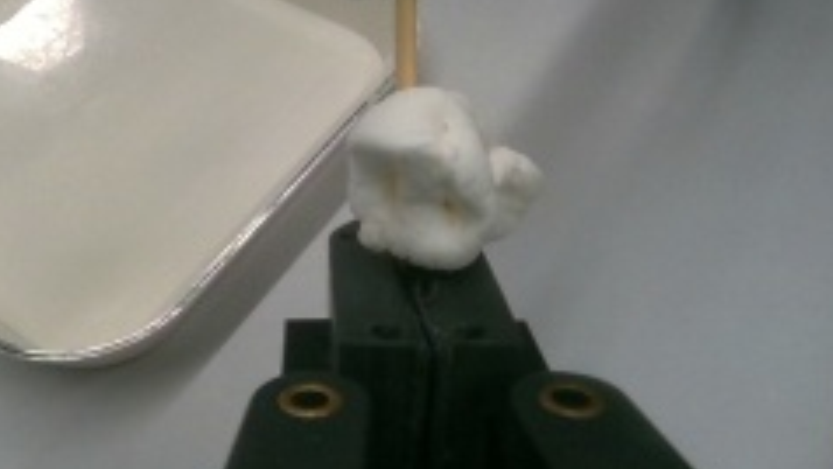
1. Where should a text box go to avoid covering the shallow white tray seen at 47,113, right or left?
right
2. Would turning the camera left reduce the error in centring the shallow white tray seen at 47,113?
yes
